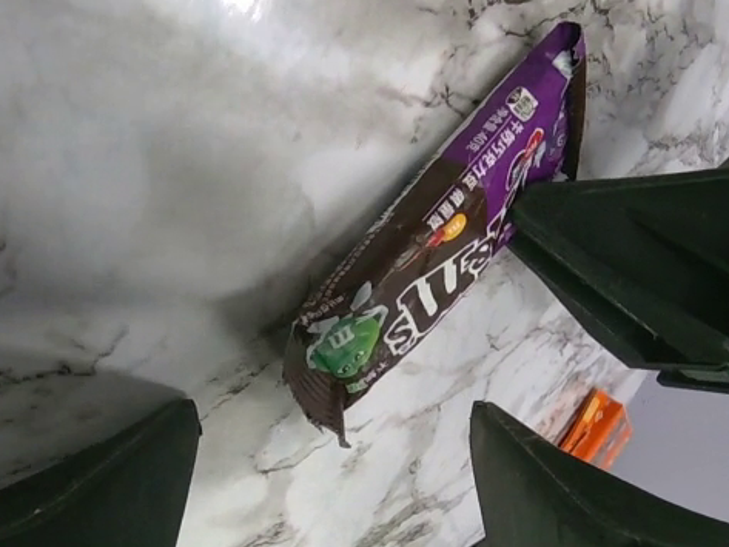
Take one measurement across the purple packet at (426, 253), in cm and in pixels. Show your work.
Physical size ≈ 12.7 cm
Edges: (299, 404), (584, 68)
Apparent size = √((584 - 299)² + (404 - 68)²) = 441 px
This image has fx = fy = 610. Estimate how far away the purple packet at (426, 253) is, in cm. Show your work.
Distance from the camera = focal length · physical size / apparent size = 610 · 12.7 / 441 = 17.6 cm
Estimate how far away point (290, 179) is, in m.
0.135
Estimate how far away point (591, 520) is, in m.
0.077
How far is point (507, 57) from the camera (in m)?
0.170
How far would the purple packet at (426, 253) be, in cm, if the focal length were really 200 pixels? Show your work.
Distance from the camera = focal length · physical size / apparent size = 200 · 12.7 / 441 = 5.8 cm
